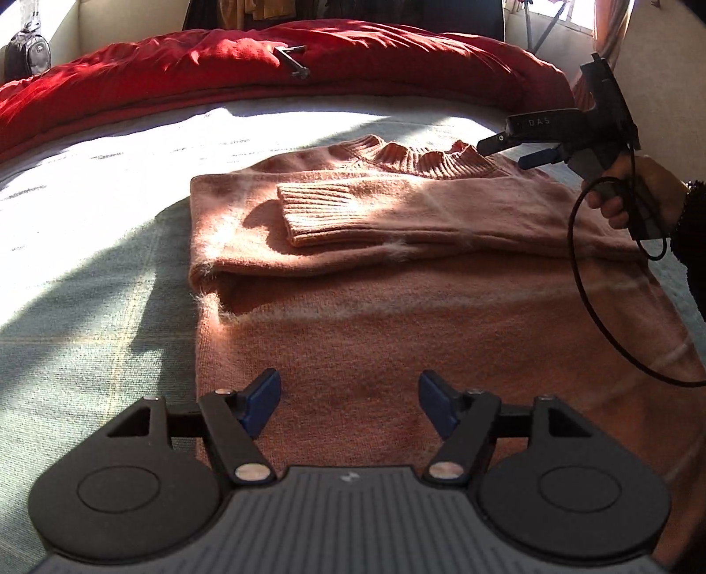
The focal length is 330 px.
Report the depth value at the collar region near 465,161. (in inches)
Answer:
The distance between the lens and the collar region near 465,161 is 13.9 inches.
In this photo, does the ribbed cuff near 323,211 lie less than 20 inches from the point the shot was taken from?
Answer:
Yes.
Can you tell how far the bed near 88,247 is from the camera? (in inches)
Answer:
The z-distance from the camera to the bed near 88,247 is 8.7 inches.
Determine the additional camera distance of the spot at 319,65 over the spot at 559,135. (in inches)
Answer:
Along the optical axis, the spot at 319,65 is offset behind the spot at 559,135 by 11.0 inches.
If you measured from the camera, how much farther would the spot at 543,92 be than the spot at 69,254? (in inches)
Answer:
Seen from the camera, the spot at 543,92 lies further off than the spot at 69,254 by about 15.7 inches.
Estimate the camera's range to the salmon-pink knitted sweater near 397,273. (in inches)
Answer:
From the viewpoint of this photo, the salmon-pink knitted sweater near 397,273 is 8.4 inches away.
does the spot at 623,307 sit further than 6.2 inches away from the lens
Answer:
Yes.
